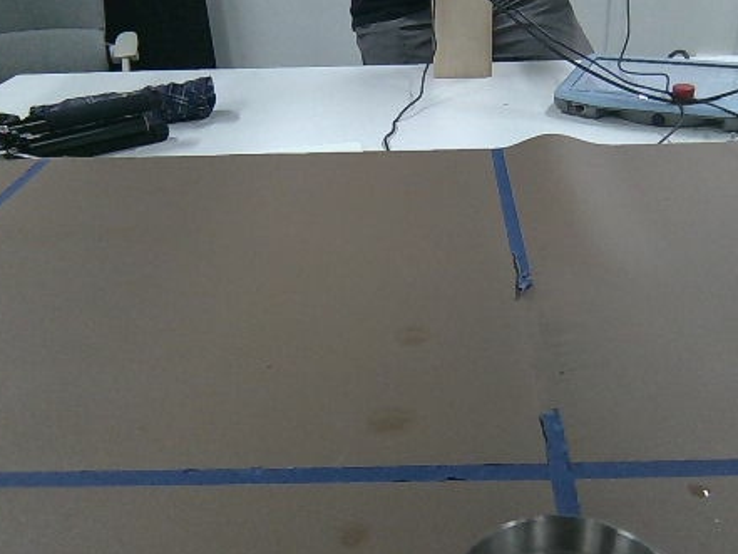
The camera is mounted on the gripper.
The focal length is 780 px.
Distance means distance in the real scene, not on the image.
how far apart the point at <579, 395> and the point at <178, 308>
Tell me briefly.
About 24.7 cm apart.

Compare the depth of the point at <139, 189> and the point at <67, 12>. Which is farther? Tell me briefly.
Farther: the point at <67, 12>

Is the point at <380, 9> nearer to the camera than the point at <34, 548>, or the other way round? Tell me briefly.
The point at <34, 548>.

Let me know the depth of the point at <579, 395>. Answer in a sentence.
I'd estimate 38.1 cm.

Who is nearer to the camera, the point at <107, 56> or the point at <178, 308>? Answer in a sentence.
The point at <178, 308> is closer to the camera.

Next, the distance between the point at <107, 56> and the point at <34, 548>. Tell me briefly.
Roughly 218.7 cm in a straight line.

